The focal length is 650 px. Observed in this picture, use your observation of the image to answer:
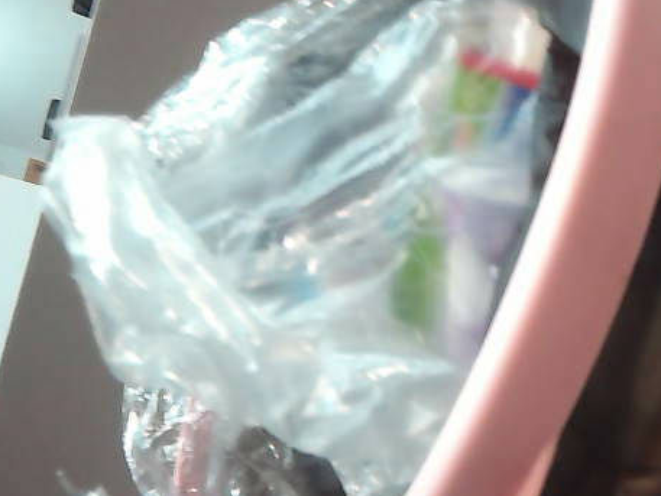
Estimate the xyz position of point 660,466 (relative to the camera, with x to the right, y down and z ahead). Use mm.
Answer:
(47, 31, 91)

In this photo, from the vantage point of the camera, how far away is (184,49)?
1.819ft

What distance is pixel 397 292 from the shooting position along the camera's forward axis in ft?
0.433

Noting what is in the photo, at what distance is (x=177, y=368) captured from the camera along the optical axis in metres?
0.117

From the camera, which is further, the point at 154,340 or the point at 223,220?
the point at 223,220

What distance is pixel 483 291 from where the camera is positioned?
12.9cm

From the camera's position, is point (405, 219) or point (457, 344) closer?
point (457, 344)

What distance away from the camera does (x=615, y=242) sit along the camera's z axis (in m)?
0.082

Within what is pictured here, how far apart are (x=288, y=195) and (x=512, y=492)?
9.4cm

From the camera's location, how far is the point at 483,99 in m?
0.165

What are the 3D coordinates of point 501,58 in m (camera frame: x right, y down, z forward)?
(0.046, -0.051, 0.175)

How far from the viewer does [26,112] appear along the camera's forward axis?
5.503m

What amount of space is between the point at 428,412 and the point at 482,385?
0.029 m

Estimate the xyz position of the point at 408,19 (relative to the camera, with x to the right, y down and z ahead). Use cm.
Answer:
(2.2, -6.5, 18.7)

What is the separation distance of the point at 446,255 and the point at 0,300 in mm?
1928

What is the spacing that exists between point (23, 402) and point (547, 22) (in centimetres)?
52.1

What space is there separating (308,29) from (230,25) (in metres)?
0.393

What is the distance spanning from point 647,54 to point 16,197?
2157mm

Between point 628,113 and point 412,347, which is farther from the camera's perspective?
point 412,347

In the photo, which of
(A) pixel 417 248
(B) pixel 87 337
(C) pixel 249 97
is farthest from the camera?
(B) pixel 87 337

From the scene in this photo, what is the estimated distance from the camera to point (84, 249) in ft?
0.397

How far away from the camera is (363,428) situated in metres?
0.108

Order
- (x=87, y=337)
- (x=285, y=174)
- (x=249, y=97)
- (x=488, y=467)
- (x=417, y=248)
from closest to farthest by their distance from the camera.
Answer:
(x=488, y=467)
(x=417, y=248)
(x=285, y=174)
(x=249, y=97)
(x=87, y=337)
